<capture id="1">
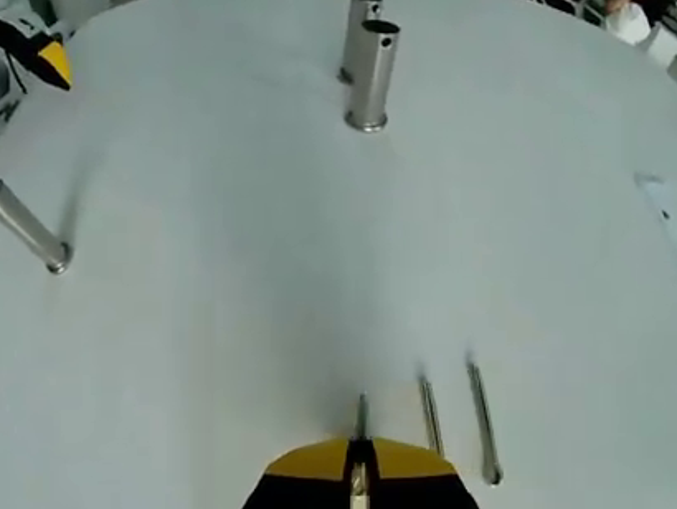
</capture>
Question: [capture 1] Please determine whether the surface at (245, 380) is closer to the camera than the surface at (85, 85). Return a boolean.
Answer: true

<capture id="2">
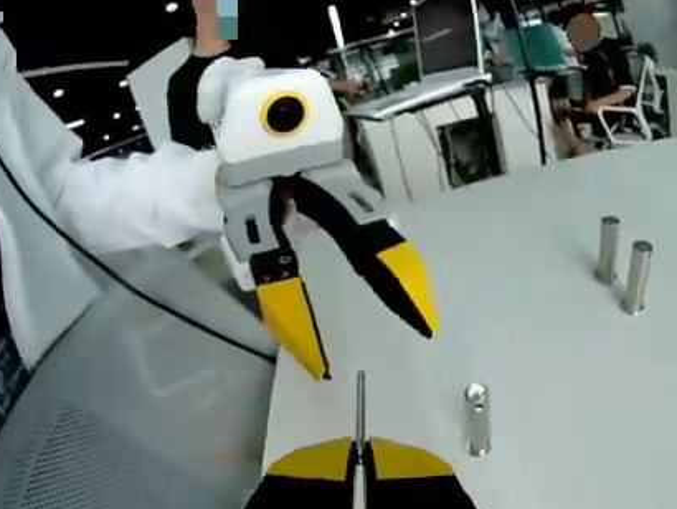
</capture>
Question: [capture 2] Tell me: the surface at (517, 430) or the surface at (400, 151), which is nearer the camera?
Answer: the surface at (517, 430)

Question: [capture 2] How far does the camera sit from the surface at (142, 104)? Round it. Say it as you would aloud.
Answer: three hundred eighty-seven centimetres

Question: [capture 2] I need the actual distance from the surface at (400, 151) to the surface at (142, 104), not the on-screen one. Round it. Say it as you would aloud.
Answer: three hundred seventy-five centimetres

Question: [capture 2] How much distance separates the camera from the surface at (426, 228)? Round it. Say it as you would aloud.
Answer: forty-nine centimetres

